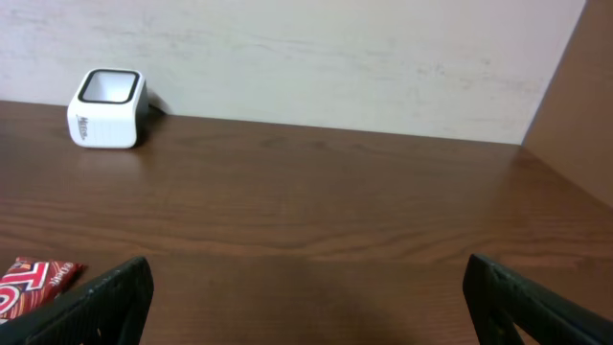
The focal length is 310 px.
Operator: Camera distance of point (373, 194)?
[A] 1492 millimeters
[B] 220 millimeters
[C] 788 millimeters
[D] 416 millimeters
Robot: [D]
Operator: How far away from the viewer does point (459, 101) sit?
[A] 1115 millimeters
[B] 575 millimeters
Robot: [B]
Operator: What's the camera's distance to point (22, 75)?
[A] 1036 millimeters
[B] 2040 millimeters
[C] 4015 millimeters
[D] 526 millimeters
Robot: [D]
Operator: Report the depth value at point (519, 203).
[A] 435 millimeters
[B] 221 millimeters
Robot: [A]
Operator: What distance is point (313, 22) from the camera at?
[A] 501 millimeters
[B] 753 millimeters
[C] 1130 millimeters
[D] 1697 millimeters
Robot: [A]
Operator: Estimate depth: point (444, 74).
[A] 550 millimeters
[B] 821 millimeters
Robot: [A]
